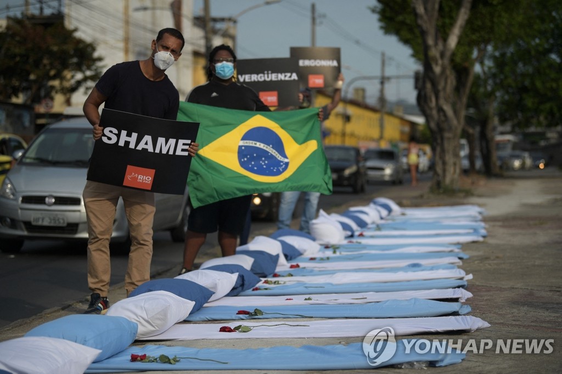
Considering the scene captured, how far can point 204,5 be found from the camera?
90.3 feet

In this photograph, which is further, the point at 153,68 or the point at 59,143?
the point at 59,143

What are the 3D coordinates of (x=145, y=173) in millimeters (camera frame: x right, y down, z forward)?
(-1029, -102, 6094)

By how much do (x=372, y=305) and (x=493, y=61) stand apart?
39721 mm

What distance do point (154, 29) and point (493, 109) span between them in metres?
25.6

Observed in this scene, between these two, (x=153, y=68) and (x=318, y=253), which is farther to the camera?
(x=318, y=253)

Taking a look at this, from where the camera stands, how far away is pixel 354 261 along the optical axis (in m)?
8.80

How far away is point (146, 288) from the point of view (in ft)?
18.4

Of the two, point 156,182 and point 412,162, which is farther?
point 412,162

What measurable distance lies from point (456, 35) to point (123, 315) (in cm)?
1803

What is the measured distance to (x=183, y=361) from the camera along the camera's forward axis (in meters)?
4.52

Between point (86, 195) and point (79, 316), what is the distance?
61.7 inches

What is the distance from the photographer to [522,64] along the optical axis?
42.1 meters

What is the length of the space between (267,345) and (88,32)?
175 ft

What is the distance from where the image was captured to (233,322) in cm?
562

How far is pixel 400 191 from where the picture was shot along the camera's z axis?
28.8 metres

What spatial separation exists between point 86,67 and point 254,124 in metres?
36.0

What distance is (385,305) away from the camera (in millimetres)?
5816

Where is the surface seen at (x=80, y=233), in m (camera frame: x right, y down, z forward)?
(-2.55, 0.59, 10.24)

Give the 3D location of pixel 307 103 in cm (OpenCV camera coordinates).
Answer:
(35, -110, 1066)

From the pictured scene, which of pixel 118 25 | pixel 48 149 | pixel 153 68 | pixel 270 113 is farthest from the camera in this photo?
pixel 118 25

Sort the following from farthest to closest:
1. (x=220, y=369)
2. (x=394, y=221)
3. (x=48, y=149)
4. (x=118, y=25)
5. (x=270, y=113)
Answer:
(x=118, y=25), (x=394, y=221), (x=48, y=149), (x=270, y=113), (x=220, y=369)

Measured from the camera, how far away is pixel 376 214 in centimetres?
1423
